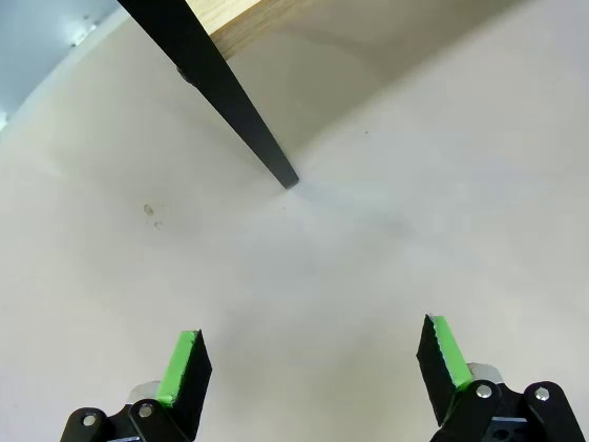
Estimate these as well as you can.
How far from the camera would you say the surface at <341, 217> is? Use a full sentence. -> Along the camera's viewing axis, the surface at <341, 217> is 239 millimeters out.
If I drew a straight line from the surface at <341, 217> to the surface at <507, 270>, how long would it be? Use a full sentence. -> Between the surface at <341, 217> and the surface at <507, 270>, the distance is 119 millimeters.
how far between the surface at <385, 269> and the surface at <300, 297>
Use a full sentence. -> Between the surface at <385, 269> and the surface at <300, 297>, the distance is 57 millimeters.
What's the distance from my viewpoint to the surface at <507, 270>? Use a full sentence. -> The camera sees the surface at <507, 270> at a depth of 226 millimeters.
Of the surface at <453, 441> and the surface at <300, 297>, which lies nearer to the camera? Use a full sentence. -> Between the surface at <453, 441> and the surface at <300, 297>, the one closer to the camera is the surface at <453, 441>.
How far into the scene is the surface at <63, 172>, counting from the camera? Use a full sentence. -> The camera sees the surface at <63, 172> at a depth of 262 millimeters.
